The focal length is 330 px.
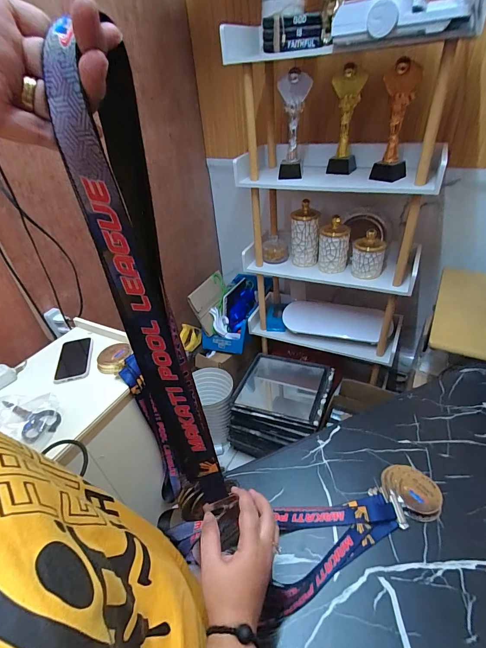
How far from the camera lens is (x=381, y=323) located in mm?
1270

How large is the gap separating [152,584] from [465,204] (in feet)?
4.69

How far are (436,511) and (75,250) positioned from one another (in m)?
1.11

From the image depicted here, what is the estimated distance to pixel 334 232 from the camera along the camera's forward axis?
1133 mm

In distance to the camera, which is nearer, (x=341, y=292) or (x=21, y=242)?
(x=21, y=242)

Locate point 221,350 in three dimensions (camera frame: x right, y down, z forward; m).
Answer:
(-0.092, 0.121, 1.448)

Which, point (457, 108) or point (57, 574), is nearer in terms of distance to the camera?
point (57, 574)

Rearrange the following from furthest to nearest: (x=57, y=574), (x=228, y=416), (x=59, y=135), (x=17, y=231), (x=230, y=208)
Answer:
(x=230, y=208)
(x=228, y=416)
(x=17, y=231)
(x=59, y=135)
(x=57, y=574)

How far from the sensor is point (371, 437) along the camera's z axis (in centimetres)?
69.0

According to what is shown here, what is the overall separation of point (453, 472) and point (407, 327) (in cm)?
95.9

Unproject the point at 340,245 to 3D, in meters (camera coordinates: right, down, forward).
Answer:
(0.333, -0.263, 1.130)

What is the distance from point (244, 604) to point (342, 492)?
0.33 metres

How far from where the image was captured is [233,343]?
1.45m

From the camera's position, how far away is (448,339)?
88.0 cm

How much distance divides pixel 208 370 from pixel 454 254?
3.621 ft

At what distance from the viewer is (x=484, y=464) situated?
621mm

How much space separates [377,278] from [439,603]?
0.89 metres

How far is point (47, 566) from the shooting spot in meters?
0.17

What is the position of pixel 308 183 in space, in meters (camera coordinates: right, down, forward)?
(0.204, -0.433, 1.037)

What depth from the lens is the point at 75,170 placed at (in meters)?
0.20

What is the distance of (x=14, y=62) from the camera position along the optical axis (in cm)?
18.5

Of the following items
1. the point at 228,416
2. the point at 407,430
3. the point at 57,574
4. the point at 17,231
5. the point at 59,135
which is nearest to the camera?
the point at 57,574

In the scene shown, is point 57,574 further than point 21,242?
No
